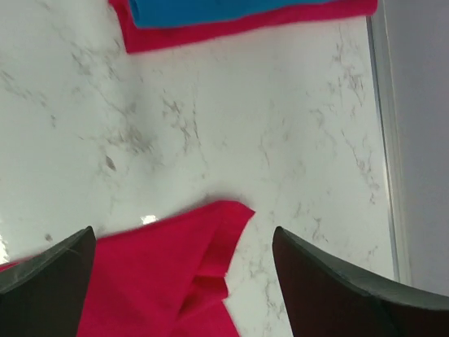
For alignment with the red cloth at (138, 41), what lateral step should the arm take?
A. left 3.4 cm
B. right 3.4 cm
A
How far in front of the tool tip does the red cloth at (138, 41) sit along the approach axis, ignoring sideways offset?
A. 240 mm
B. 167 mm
B
